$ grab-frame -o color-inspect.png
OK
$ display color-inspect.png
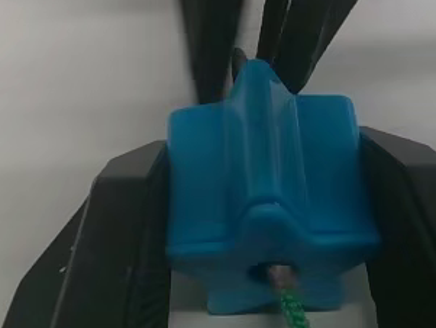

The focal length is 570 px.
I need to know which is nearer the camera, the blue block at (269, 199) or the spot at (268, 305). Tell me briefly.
The nearer one is the blue block at (269, 199).

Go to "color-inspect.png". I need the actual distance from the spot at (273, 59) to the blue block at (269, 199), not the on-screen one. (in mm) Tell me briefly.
I'd say 39 millimetres.

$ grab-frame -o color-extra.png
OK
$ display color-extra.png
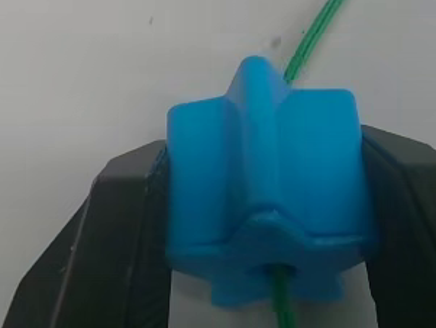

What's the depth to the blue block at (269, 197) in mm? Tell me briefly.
I'd say 77 millimetres.

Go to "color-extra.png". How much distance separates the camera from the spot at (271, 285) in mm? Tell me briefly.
Somewhere near 100 millimetres.

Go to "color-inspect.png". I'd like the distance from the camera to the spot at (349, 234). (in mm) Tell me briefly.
Roughly 78 millimetres.

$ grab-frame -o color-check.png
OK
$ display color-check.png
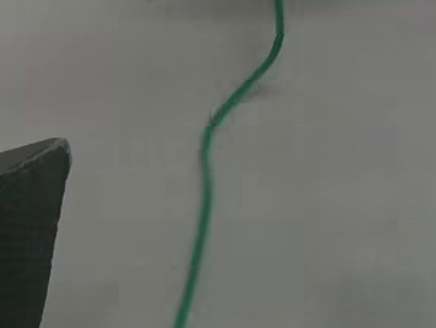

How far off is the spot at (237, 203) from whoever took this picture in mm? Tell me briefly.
It's roughly 159 millimetres from the lens.

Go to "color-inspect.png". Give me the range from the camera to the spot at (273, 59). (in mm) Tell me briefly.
It's about 104 millimetres away.

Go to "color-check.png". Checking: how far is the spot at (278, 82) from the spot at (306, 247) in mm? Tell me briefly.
They're about 62 millimetres apart.

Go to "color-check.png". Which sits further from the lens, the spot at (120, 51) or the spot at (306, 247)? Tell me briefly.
The spot at (120, 51), it's more distant.

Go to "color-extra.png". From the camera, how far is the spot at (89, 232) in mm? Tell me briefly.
Somewhere near 68 millimetres.

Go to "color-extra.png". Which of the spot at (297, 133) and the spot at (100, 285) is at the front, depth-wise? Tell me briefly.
That's the spot at (100, 285).

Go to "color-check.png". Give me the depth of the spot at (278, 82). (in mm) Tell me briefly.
Somewhere near 186 millimetres.

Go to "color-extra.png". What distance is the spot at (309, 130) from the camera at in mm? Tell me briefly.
The camera is 87 millimetres from the spot at (309, 130).

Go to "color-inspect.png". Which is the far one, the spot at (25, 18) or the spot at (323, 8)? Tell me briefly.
The spot at (25, 18).

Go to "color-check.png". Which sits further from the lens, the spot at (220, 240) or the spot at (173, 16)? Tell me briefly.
The spot at (173, 16).

